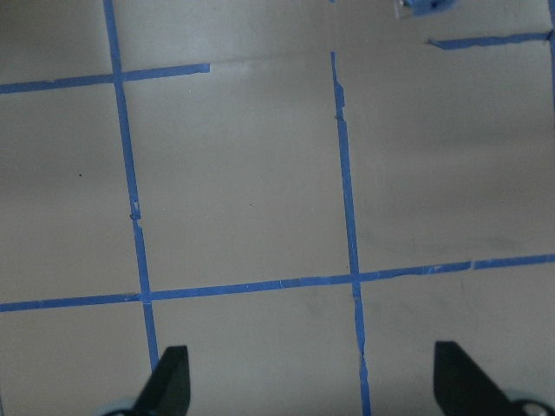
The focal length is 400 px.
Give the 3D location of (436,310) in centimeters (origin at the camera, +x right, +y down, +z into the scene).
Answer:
(17.4, 11.9, 45.3)

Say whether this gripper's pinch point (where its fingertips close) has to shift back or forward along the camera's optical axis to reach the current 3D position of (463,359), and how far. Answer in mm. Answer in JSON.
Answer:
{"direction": "back", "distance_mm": 30}

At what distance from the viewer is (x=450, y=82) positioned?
17.01 inches

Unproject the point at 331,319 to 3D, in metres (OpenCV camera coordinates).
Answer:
(0.056, 0.130, 0.455)

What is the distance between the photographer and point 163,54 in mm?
433

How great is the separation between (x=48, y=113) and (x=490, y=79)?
1.588ft

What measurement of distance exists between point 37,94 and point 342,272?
15.40 inches

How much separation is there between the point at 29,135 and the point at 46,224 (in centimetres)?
10.0

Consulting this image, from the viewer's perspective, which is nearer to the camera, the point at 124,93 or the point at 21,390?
the point at 124,93

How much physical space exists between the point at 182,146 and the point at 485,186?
336mm

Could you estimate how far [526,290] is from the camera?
45.0 cm

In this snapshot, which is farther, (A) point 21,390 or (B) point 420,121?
(A) point 21,390

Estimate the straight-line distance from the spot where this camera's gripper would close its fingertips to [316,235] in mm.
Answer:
290

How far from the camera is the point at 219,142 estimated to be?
17.35 inches

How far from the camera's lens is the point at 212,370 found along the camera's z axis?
0.462 metres

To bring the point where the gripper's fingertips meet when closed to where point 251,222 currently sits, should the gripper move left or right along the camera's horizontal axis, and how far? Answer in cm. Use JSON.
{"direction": "left", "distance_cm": 4.5}

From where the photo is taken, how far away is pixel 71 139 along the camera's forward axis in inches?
17.40

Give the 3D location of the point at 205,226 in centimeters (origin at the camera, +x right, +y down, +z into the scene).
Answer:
(-8.6, 2.4, 44.8)

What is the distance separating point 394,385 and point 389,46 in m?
0.380

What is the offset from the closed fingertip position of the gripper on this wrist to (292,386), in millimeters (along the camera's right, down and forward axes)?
(1, 150, 302)

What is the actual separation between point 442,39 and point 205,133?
275 mm

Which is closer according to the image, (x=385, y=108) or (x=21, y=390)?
(x=385, y=108)

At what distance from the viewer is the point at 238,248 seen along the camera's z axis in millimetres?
450

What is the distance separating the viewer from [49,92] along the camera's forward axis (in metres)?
0.438

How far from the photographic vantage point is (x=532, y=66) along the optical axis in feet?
1.409
